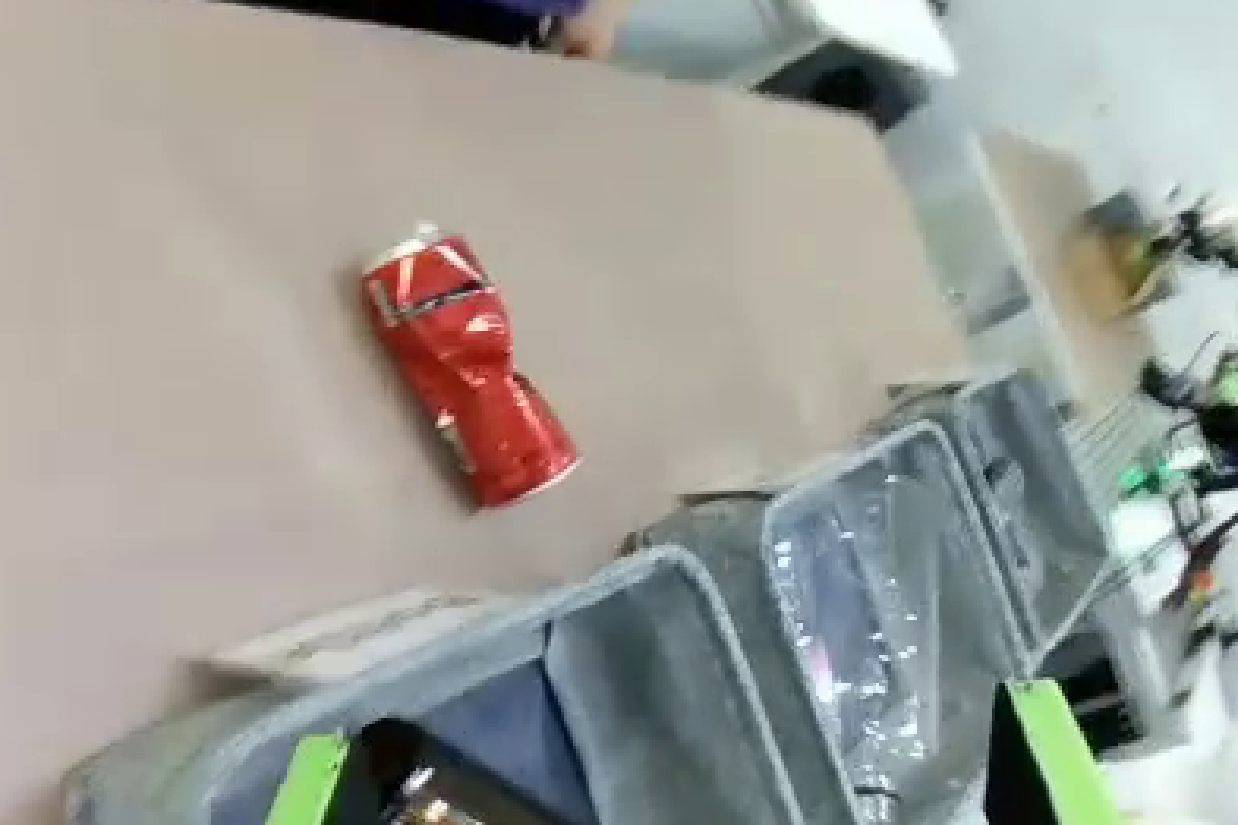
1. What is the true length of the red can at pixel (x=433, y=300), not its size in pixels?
About 12.7 cm, I think.
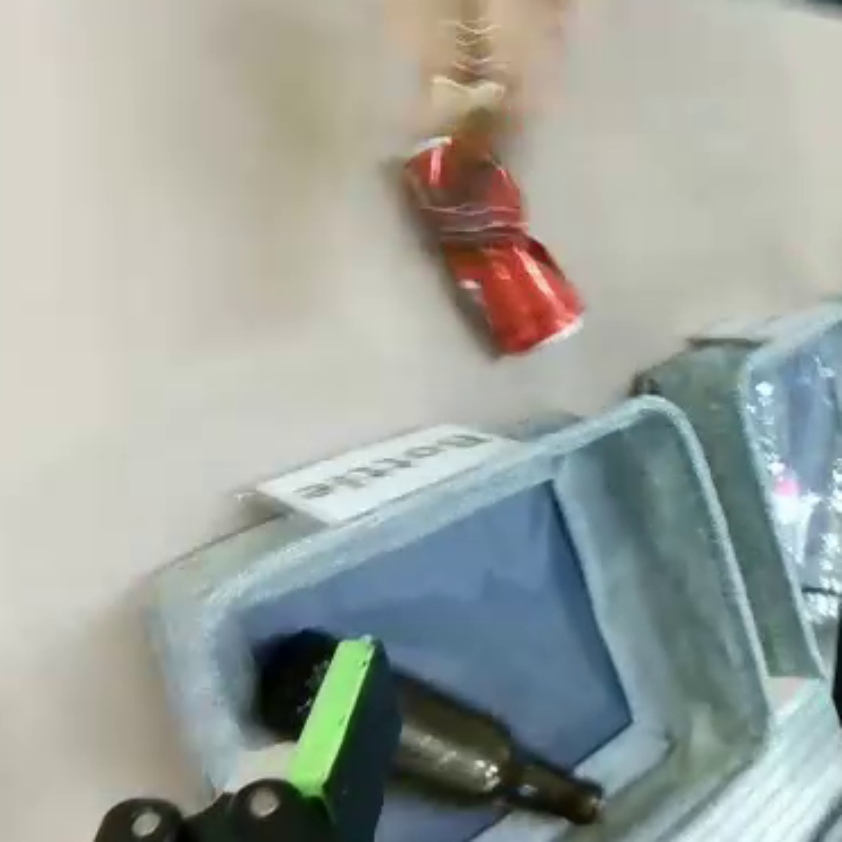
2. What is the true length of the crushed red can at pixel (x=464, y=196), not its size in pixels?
About 12.7 cm, I think.
